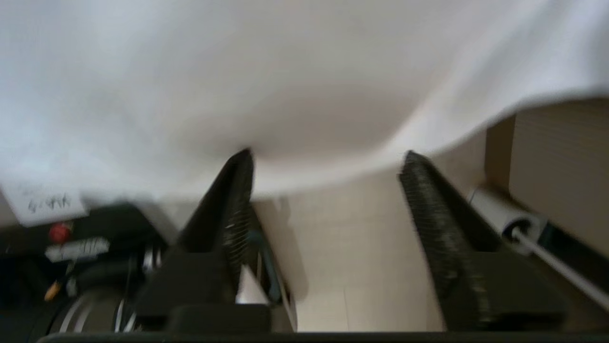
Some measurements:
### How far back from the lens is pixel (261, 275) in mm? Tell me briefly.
In this image, the depth of pixel (261, 275) is roughly 567 millimetres.

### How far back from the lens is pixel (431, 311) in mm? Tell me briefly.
In this image, the depth of pixel (431, 311) is roughly 985 millimetres.

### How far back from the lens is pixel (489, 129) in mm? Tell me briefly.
In this image, the depth of pixel (489, 129) is roughly 744 millimetres.

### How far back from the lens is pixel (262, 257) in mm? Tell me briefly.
In this image, the depth of pixel (262, 257) is roughly 561 millimetres.

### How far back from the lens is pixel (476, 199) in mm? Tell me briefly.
In this image, the depth of pixel (476, 199) is roughly 791 millimetres.

